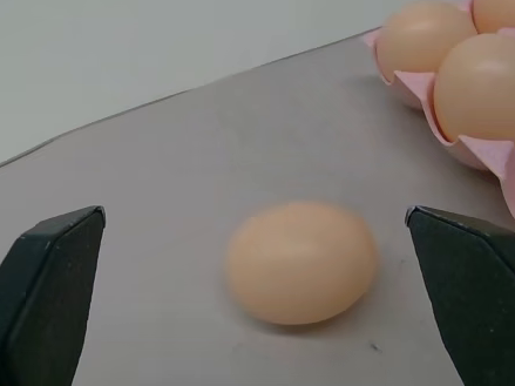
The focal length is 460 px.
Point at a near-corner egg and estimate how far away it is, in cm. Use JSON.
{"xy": [415, 39], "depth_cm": 18.5}
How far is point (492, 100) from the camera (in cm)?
15.7
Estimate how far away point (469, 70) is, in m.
0.160
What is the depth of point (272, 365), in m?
0.146
